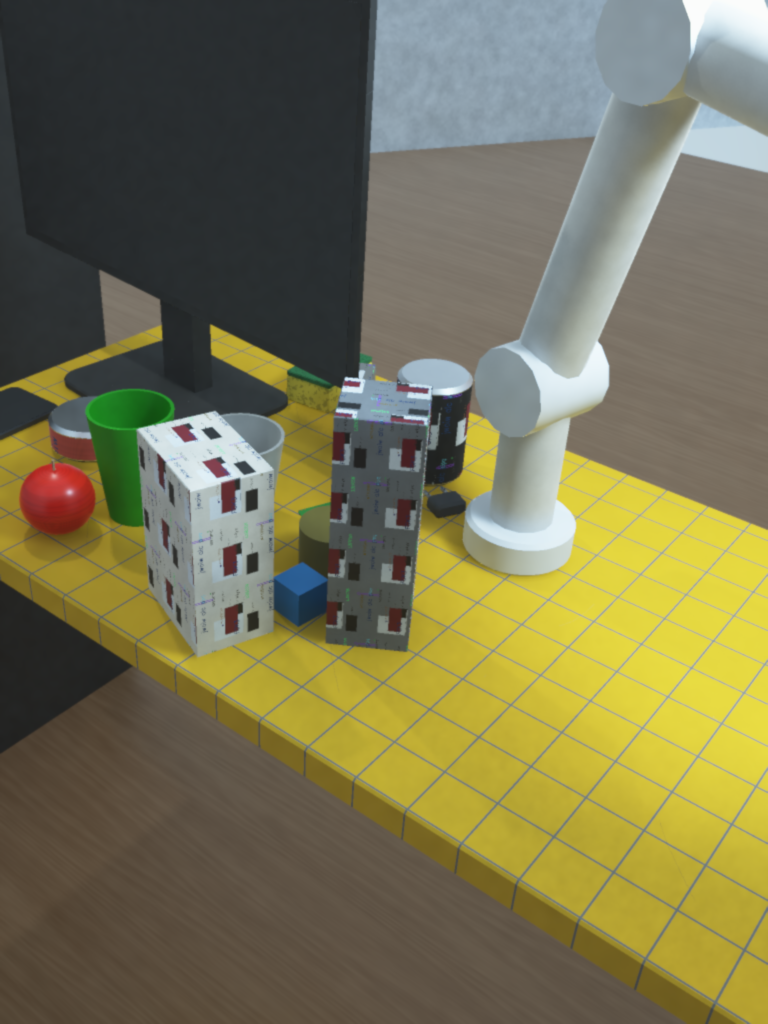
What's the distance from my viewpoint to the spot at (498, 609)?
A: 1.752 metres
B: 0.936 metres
B
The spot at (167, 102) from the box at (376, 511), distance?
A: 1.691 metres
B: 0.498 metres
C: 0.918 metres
B
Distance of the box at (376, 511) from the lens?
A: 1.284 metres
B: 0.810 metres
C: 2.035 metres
B
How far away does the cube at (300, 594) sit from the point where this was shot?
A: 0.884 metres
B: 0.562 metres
A
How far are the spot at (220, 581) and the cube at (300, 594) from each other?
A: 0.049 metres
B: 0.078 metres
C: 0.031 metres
B
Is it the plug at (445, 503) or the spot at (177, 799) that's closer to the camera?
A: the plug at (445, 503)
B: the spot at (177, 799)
A
